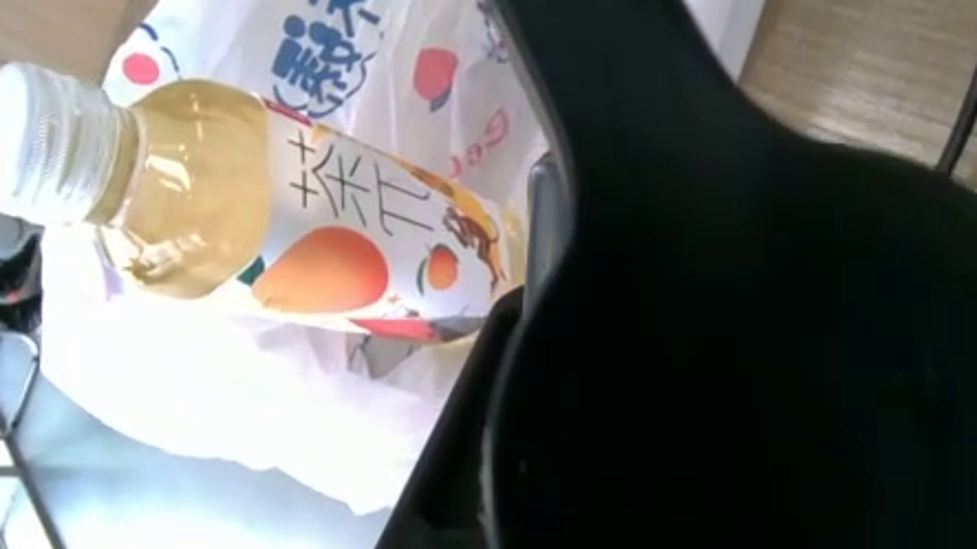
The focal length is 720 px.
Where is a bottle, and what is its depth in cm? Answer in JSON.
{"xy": [254, 214], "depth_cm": 21.6}
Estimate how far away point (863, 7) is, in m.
0.261
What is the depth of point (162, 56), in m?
0.272
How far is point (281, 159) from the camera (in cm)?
22.2
